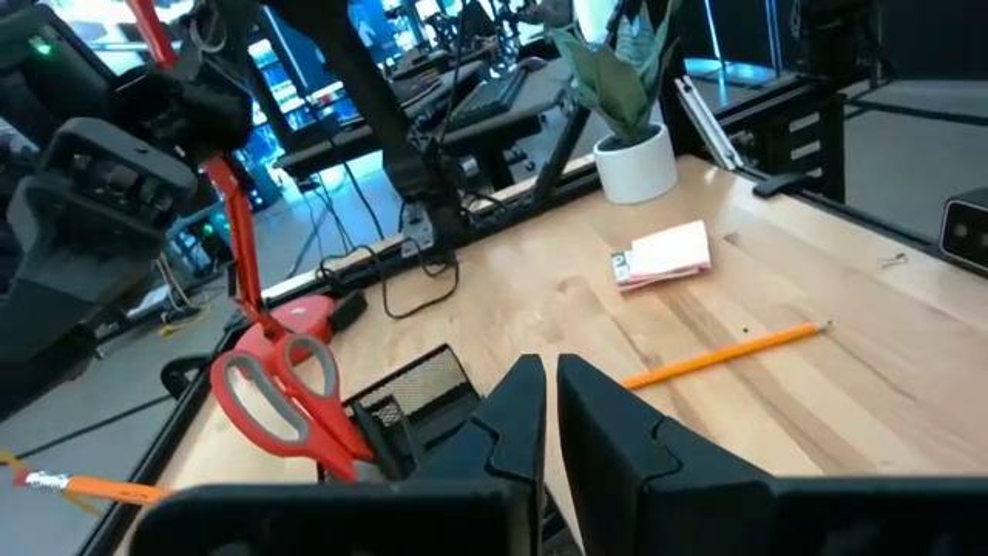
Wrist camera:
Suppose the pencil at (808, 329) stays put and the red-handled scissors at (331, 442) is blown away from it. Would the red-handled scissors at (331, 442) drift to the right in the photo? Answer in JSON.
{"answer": "no"}
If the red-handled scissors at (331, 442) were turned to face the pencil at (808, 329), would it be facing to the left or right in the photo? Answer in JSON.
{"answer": "right"}
